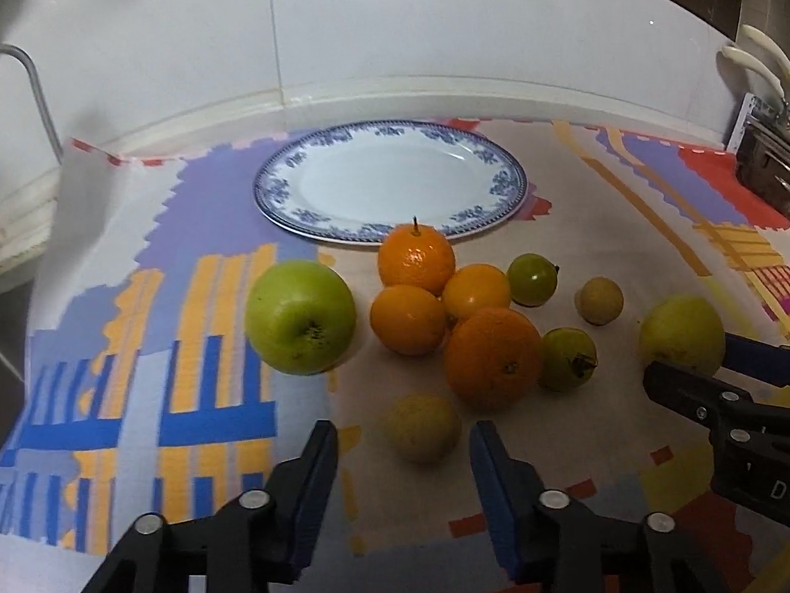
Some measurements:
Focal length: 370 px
### What's the minimum gripper opening that fits around the large green apple at column 302, row 316 (cm)? Number only.
4.6

### How wide must the gripper open to fit around the yellow-green fruit at column 423, row 425 (cm)? Number only.
2.7

